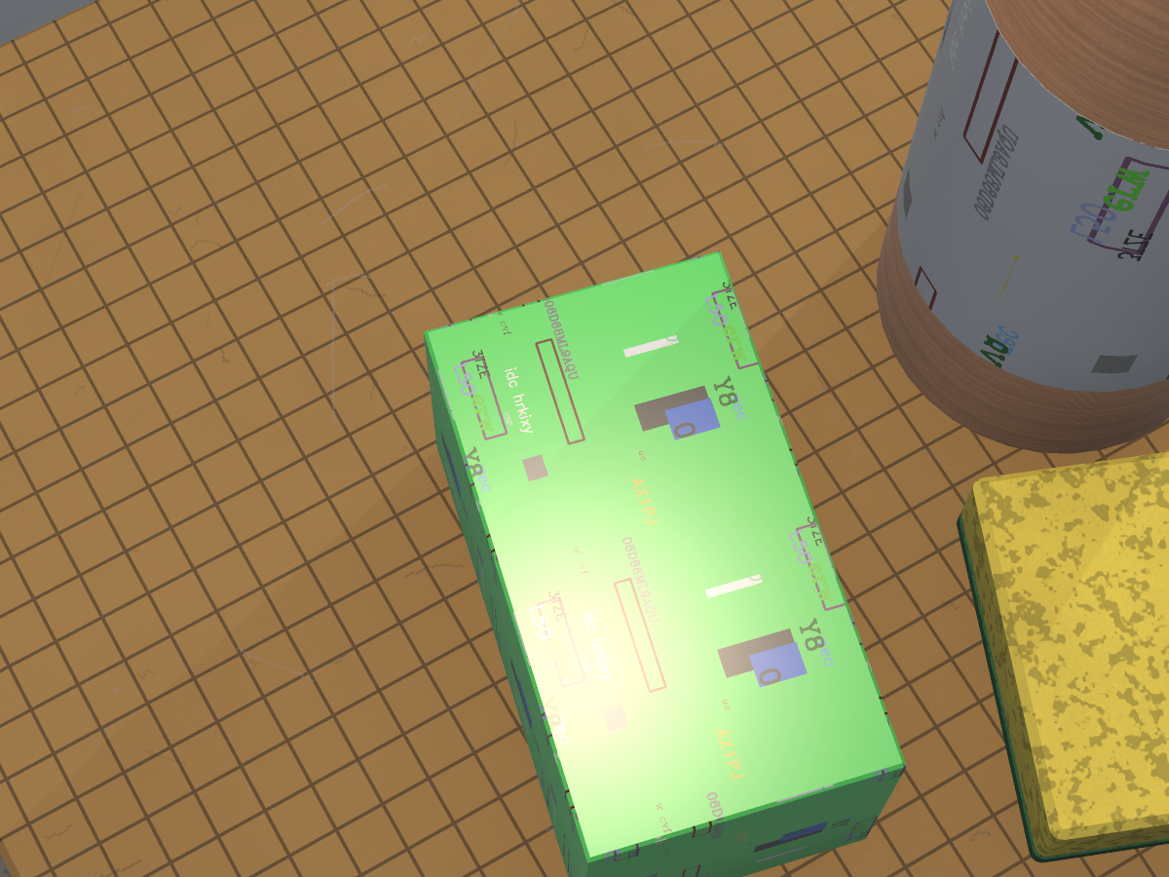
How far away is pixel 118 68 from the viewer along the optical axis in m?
0.639

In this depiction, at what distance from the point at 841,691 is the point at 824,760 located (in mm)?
15

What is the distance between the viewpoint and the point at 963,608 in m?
0.588

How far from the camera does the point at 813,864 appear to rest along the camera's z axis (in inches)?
22.24

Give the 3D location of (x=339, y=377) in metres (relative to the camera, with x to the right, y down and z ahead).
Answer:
(-0.061, -0.015, 0.608)

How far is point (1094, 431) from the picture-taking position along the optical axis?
1.937 ft

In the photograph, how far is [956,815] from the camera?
1.869 feet

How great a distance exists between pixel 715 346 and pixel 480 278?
0.336 ft

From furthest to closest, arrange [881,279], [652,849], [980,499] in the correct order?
[881,279] → [980,499] → [652,849]

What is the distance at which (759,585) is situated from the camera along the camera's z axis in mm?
515

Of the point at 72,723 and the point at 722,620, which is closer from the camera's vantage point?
the point at 722,620

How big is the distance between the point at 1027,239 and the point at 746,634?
0.334ft

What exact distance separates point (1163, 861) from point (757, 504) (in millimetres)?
136

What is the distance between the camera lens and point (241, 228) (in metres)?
0.623

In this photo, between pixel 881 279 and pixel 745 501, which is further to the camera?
pixel 881 279

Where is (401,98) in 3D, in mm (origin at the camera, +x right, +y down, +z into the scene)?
(-48, -89, 637)

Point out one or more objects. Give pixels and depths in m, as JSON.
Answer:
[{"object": "box", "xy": [659, 581], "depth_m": 0.515}]

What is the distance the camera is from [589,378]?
20.93 inches
